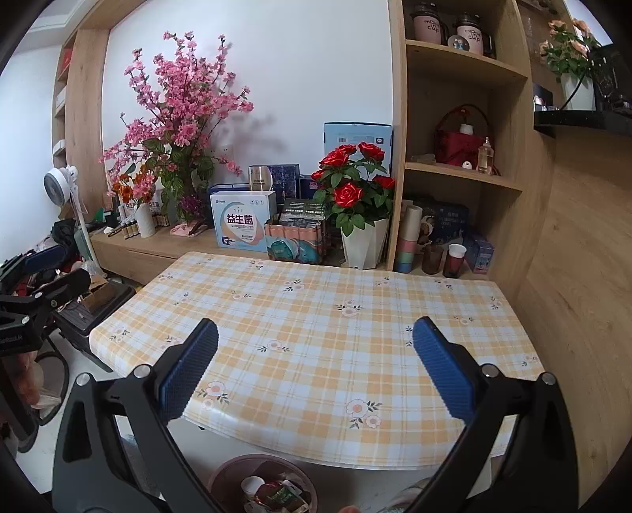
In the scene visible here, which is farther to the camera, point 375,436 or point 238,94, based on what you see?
point 238,94

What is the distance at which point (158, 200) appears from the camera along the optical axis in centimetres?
122.4

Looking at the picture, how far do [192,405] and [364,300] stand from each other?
49.8 centimetres

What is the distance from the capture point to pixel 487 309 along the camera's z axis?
0.580 m

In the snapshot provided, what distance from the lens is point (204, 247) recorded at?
102.7cm

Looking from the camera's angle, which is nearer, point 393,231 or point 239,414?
point 239,414

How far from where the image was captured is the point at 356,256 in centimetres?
81.9

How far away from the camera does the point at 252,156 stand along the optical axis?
1.107 meters

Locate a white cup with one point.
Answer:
(252, 484)

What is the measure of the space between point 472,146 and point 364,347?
0.761m

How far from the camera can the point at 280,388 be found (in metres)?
0.407

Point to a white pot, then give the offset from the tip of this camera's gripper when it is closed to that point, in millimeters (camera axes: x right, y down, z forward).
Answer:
(364, 245), offset (155, -61, 658)

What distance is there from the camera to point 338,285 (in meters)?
0.717

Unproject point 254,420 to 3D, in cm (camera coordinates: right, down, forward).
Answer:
(-10.8, 29.1, 34.0)

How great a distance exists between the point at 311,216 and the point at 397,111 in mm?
492

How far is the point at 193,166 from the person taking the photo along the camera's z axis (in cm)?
109.8

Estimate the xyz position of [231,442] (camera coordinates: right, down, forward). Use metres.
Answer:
(-0.311, 0.693, 0.646)

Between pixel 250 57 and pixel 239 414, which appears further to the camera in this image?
pixel 250 57

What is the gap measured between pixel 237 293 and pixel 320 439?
475 mm
